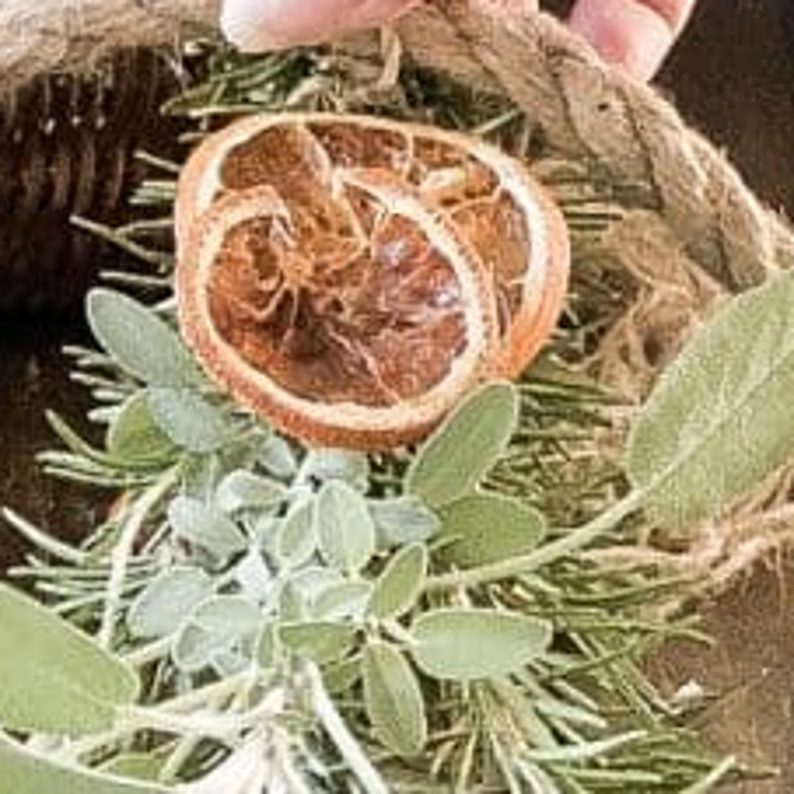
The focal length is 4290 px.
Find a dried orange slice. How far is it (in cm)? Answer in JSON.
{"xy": [431, 180], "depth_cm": 62.4}
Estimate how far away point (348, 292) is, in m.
0.612
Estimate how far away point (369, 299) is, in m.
0.613
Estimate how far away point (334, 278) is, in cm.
61.2
